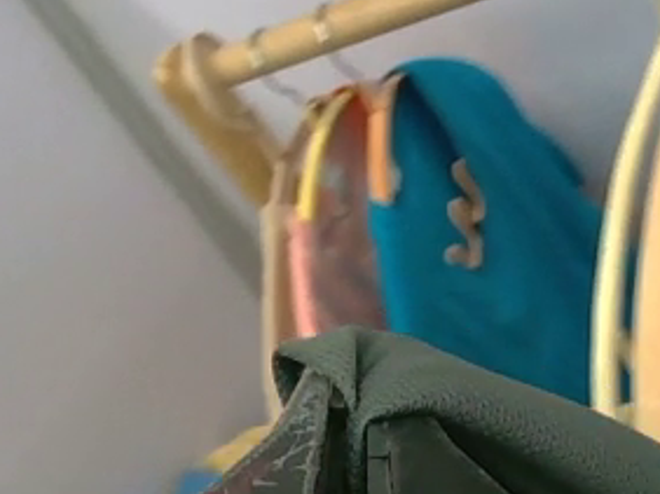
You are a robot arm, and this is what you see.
What's the distance from my viewpoint to the point at (209,113) in centimeters?
Answer:
52.2
How far back from the lens is the point at (548,476) in centimeters?
Answer:
11.4
Which object lies further away from the lens, the point at (448,453) or the point at (396,375)?
Answer:
point at (396,375)
what depth is the point at (520,244) at
Measure in centimeters.
Answer:
52.4
Work out how far the point at (108,64) is from the camera's viewpoint. Measure in centimeters.
Answer:
86.1
How far does the point at (649,399) lie from the point of view of this shot in centimeters?
Answer:
36.0
